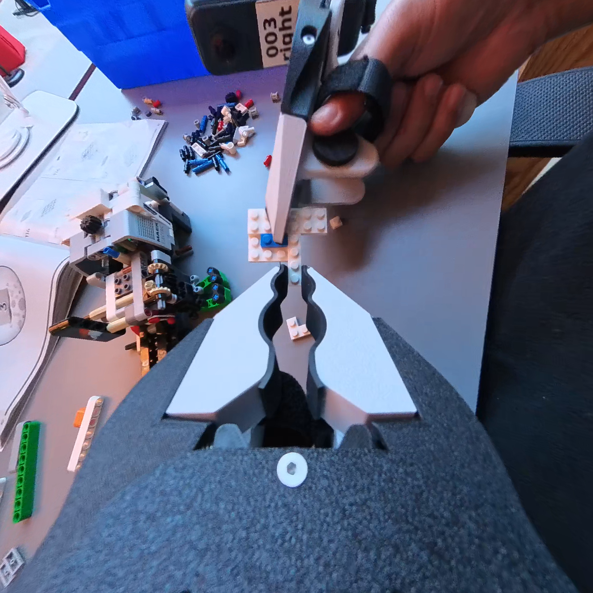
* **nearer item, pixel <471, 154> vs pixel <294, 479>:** pixel <294, 479>
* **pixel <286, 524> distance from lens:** 0.043 m
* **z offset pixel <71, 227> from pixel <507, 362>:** 0.046 m
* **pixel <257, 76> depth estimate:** 0.296 m
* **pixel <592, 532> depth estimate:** 0.103 m
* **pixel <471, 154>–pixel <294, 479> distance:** 0.250 m
